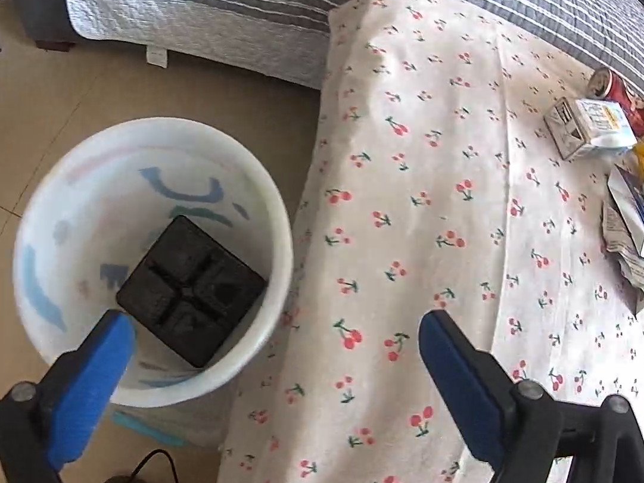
<question>State whether the white trash bin at <53, 233> lies to the right or left of the black plastic tray at <190, 292> as seen in the image.
[1] left
[2] right</question>
<answer>[1]</answer>
<question>In the robot's view, is the black plastic tray at <190, 292> wider than 20 cm?
[1] Yes
[2] No</question>
<answer>[2]</answer>
